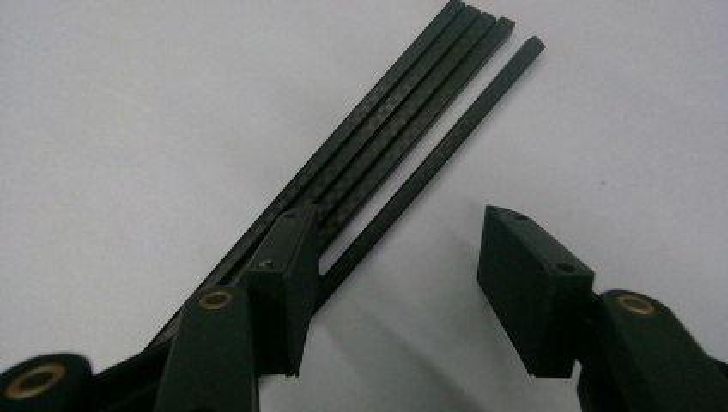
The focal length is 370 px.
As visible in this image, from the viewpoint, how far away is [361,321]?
0.350 feet

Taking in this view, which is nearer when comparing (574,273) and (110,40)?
(574,273)

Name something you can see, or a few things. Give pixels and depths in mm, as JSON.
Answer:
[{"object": "white table", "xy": [127, 129], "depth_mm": 130}]

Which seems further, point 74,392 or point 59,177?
point 59,177

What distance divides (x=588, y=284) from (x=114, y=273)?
0.409 ft

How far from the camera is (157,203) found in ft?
0.394

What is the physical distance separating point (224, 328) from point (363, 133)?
8.1 cm

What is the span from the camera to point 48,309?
0.360 ft

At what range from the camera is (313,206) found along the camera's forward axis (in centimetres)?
10.4

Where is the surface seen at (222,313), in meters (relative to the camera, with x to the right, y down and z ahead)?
(-0.023, 0.018, 0.061)

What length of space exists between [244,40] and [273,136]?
4.4 cm

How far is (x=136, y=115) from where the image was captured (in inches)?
5.18

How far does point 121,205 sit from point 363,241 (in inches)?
3.14

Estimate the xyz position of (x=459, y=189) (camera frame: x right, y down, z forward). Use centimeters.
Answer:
(3.0, -0.5, 11.9)

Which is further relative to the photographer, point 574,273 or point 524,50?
point 524,50

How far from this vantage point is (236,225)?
117 mm

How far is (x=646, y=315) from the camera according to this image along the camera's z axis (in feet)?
0.197

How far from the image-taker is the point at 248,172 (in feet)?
0.403
